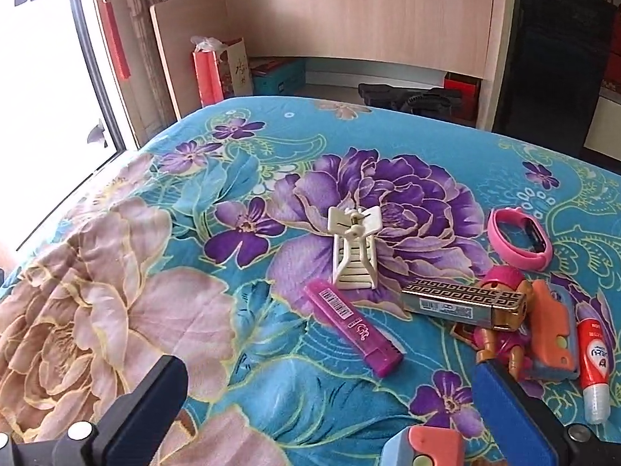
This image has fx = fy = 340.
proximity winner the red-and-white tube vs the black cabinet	red-and-white tube
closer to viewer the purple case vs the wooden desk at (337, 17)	purple case
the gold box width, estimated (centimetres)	2
